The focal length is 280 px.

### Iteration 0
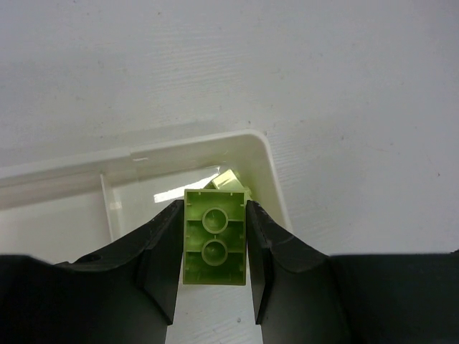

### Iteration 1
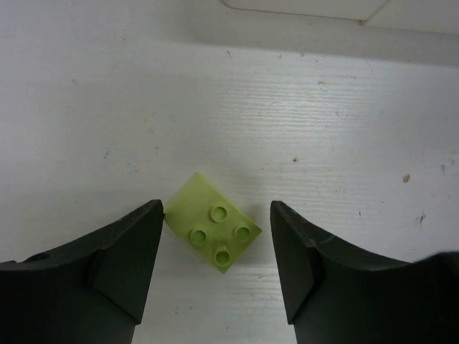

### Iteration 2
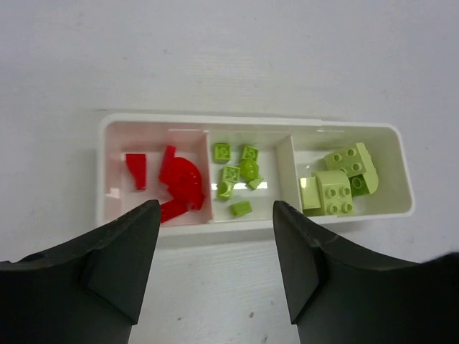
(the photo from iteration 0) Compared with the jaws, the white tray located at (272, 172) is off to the right.
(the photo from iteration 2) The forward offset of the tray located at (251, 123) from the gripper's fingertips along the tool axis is 113 mm.
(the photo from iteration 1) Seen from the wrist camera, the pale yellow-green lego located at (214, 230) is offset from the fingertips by 3 mm left.
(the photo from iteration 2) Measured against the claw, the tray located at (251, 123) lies right.
